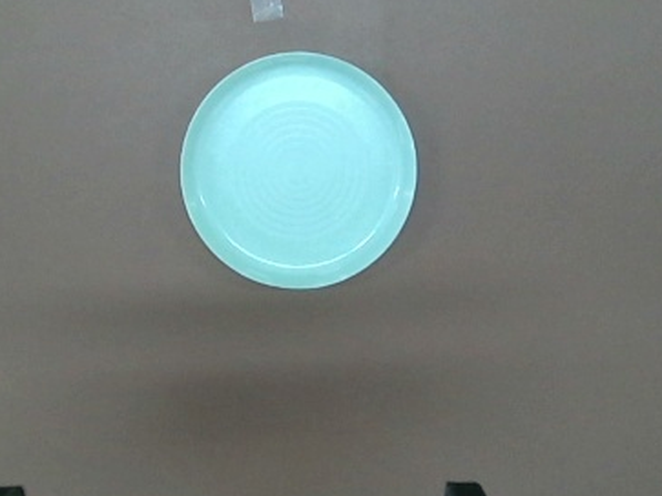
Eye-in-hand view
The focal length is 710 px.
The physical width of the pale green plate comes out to 0.184 metres.
